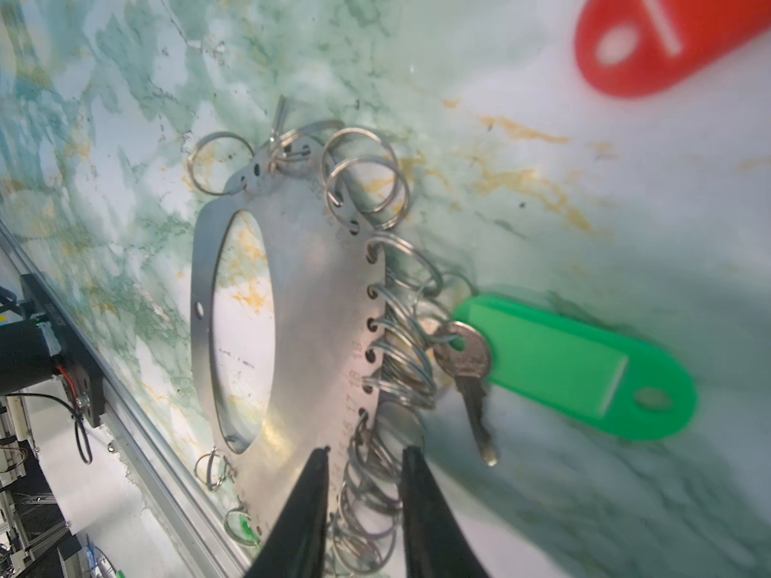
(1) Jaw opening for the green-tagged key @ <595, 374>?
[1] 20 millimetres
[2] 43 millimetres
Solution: [1] 20 millimetres
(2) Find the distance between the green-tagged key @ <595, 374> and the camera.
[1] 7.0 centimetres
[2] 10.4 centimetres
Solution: [1] 7.0 centimetres
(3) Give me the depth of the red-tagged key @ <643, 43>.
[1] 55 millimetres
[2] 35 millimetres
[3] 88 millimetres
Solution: [1] 55 millimetres
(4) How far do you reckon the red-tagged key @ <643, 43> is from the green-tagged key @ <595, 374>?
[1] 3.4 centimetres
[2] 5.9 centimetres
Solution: [2] 5.9 centimetres
